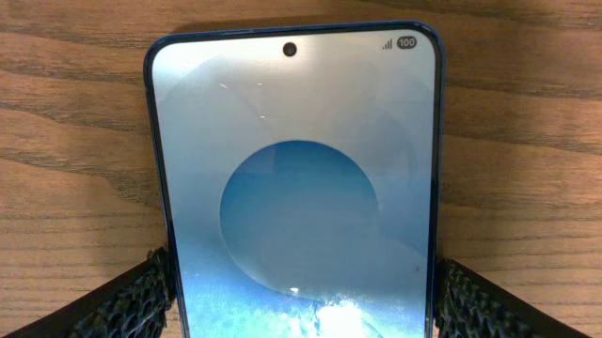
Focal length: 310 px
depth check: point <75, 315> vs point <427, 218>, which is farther point <427, 218>
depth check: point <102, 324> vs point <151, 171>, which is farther point <151, 171>
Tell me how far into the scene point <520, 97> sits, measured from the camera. 85 millimetres
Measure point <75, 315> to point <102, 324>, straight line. 9 millimetres
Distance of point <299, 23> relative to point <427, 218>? 64 millimetres
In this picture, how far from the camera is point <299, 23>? 81 millimetres
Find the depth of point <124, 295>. 77 millimetres
